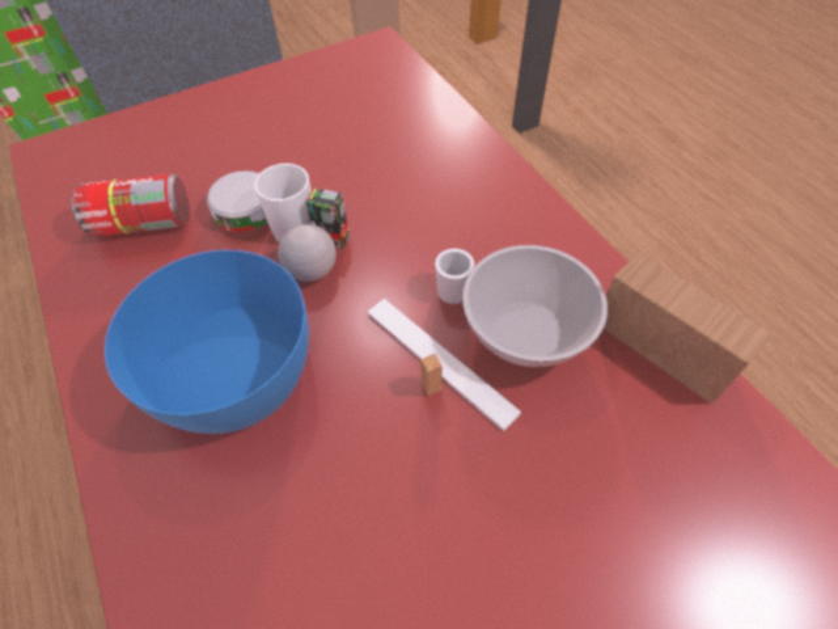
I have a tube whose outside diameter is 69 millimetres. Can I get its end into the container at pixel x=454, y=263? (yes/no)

No.

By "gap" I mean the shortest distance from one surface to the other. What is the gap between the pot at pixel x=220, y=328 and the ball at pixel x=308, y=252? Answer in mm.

29

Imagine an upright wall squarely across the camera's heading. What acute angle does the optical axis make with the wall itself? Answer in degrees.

35

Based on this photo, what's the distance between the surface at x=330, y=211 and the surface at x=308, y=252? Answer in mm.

61

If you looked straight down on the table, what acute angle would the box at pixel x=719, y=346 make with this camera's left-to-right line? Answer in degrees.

45

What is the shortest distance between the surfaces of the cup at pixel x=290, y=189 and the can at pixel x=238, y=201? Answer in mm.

6

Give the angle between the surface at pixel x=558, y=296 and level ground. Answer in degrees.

55

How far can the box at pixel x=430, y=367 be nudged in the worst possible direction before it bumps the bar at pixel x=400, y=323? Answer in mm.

5

